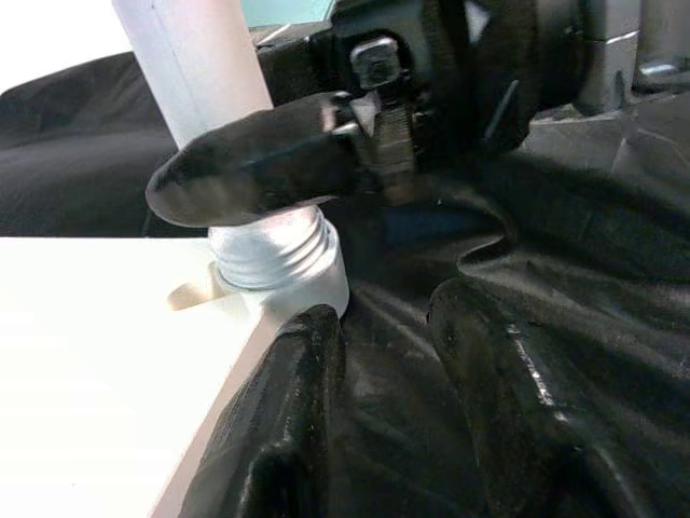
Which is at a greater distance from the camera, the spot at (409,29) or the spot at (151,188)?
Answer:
the spot at (151,188)
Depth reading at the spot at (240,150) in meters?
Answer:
0.101 metres
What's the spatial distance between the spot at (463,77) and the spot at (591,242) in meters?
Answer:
0.130 metres
